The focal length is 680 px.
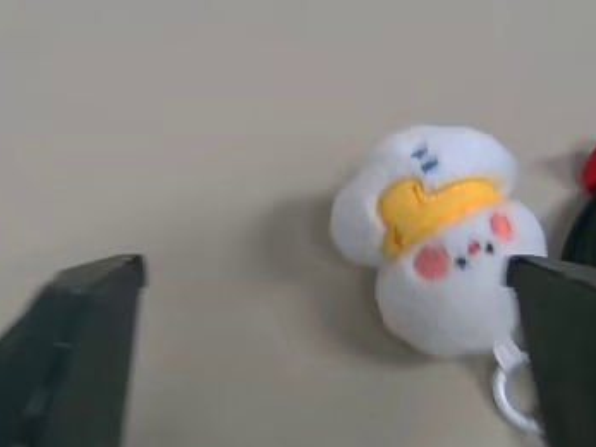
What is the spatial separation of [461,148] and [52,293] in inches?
5.63

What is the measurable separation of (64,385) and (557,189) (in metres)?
0.21

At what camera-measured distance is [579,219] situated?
0.23 metres

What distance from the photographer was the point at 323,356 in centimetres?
19.8

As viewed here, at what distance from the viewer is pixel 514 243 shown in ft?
0.62

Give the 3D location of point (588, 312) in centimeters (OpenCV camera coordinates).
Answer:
(3.4, 1.0, 8.0)

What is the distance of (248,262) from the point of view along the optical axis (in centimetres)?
21.6

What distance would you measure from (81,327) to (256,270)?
142 millimetres

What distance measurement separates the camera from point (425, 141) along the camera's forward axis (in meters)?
0.20

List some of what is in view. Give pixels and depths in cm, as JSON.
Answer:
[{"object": "small white plush toy", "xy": [437, 236], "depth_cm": 18.6}]

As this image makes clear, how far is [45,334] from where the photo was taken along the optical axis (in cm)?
7.2

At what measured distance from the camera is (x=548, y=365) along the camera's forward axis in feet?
0.30

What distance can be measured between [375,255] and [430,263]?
0.02 meters

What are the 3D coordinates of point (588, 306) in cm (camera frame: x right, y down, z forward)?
(3.4, 1.0, 8.1)

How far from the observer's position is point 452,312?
0.611 feet
